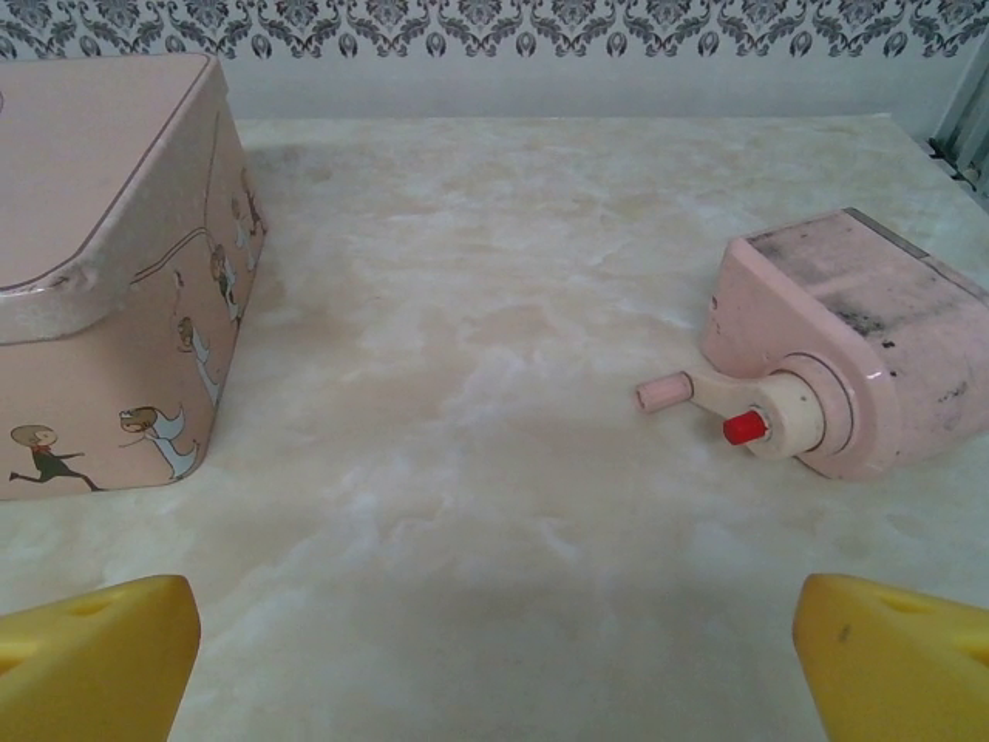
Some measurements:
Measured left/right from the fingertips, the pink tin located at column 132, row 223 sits 107 millimetres to the left.
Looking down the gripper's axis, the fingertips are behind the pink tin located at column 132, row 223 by 111 millimetres.
